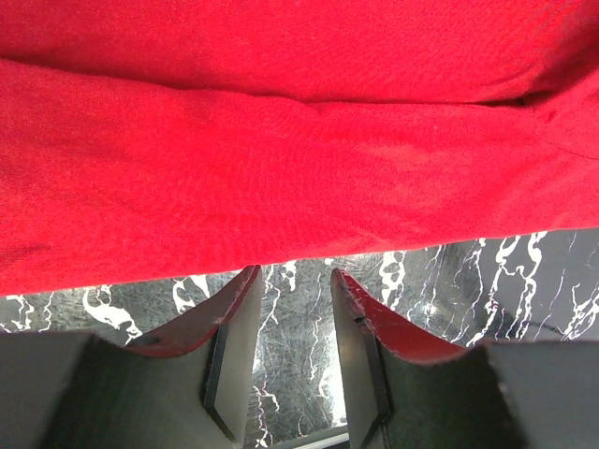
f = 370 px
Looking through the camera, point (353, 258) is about 11.5 inches away.
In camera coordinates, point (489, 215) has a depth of 12.0 inches.
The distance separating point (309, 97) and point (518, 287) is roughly 12.3 inches.
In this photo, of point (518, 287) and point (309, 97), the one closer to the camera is point (309, 97).
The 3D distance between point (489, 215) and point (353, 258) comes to 4.8 inches.
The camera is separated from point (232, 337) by 3.5 inches.
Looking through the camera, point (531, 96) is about 10.9 inches away.
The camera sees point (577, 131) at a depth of 11.7 inches.
